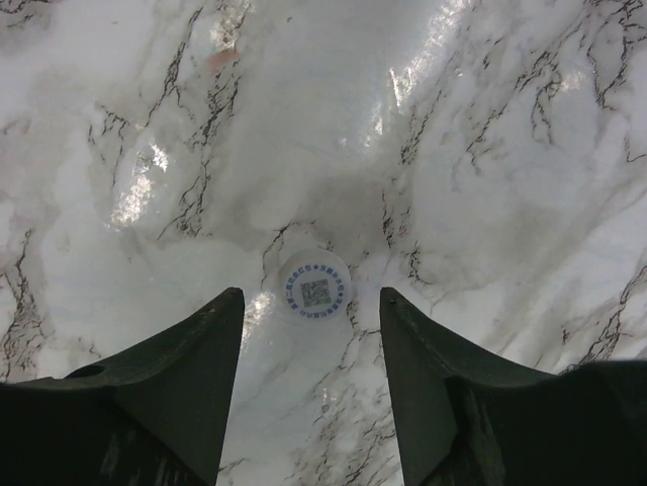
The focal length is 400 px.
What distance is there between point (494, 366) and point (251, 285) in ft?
0.391

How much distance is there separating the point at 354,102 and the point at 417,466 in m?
0.125

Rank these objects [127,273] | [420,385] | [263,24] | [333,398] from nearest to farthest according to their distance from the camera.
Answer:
[420,385] < [263,24] < [127,273] < [333,398]

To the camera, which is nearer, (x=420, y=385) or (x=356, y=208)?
(x=420, y=385)

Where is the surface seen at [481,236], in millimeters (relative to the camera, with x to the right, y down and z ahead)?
(68, -4, 173)

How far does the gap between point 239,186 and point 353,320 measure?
0.078 meters

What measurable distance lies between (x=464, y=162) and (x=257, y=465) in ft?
0.584

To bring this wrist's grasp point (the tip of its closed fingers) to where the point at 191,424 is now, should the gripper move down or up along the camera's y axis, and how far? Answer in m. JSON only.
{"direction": "down", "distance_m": 0.023}

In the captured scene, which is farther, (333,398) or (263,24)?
(333,398)

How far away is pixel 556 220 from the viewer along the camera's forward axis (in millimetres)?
172

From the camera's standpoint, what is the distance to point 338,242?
171 mm

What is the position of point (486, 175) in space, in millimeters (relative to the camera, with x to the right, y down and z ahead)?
(67, -29, 165)

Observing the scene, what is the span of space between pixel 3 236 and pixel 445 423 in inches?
7.34

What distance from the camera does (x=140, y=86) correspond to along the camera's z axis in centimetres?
15.0

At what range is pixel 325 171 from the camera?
0.162 meters

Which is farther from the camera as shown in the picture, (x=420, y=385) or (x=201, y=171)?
(x=201, y=171)

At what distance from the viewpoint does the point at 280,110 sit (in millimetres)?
155

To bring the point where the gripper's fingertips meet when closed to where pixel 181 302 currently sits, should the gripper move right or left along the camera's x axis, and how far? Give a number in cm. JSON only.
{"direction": "left", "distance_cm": 5.8}

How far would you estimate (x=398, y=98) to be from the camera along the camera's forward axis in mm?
155

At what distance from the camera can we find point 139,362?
8.2 cm

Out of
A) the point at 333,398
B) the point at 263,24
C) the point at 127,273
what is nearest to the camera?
the point at 263,24

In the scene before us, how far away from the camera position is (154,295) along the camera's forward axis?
0.571ft

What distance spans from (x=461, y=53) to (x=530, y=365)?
0.147 metres

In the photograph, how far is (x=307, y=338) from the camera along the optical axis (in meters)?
0.183

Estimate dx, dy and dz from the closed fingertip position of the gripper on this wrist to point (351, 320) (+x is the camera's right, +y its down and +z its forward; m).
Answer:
(0.018, 0.015, 0.033)

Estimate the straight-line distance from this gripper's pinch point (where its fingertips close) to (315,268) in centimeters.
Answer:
1.7

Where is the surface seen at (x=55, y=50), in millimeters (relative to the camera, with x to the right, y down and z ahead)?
(-101, -72, 146)
